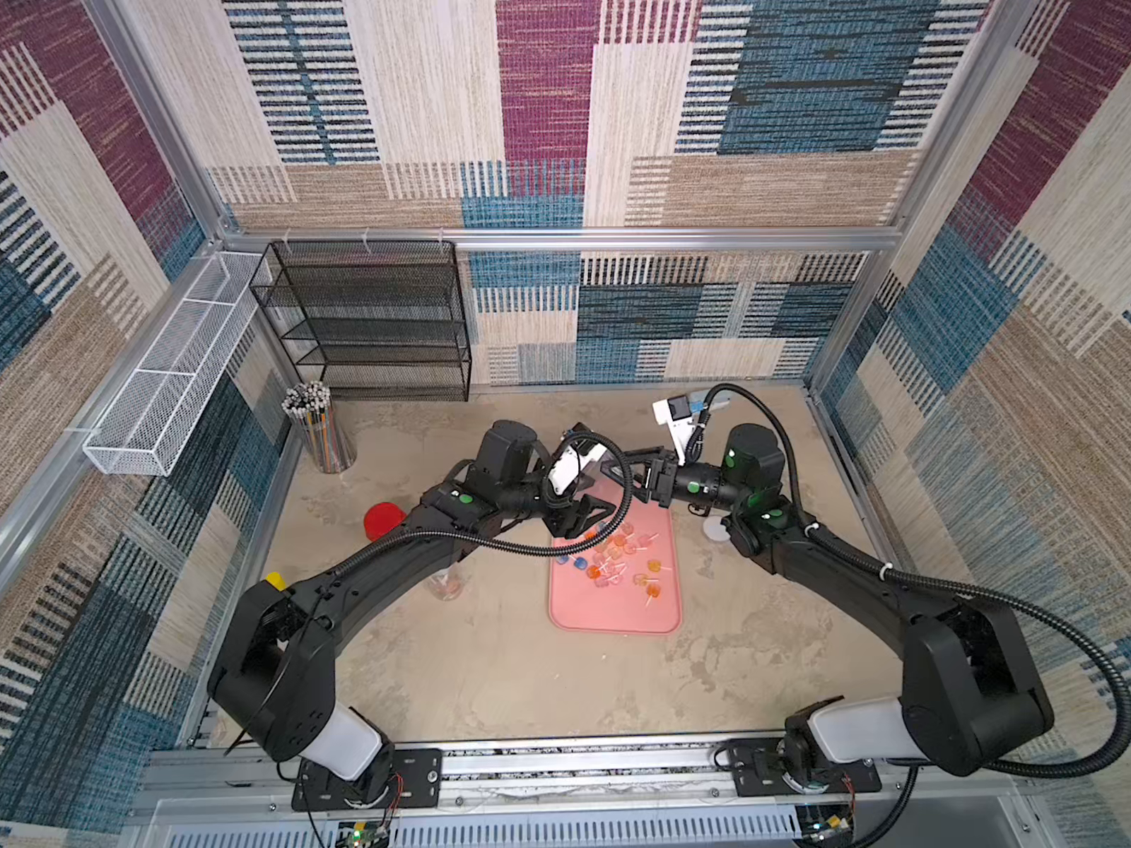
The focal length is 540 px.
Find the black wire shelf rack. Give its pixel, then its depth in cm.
(367, 320), 112.5 cm
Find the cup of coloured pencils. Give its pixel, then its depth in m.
(312, 403), 0.959 m
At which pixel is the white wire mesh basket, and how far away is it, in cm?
(215, 304), 89.2 cm
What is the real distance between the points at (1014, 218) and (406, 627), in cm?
108.0
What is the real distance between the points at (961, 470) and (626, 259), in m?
0.663
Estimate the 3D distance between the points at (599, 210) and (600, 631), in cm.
71.9
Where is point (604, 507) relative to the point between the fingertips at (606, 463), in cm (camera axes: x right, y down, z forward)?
-0.7, 5.9, -3.2
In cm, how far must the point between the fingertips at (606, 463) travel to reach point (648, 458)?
8.0
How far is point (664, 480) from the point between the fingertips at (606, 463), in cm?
10.0
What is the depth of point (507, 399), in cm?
121.9
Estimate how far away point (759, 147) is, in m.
0.865
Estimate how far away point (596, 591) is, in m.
0.922
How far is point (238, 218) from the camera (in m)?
0.938
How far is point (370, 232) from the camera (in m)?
0.944
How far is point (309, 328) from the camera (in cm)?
109.6
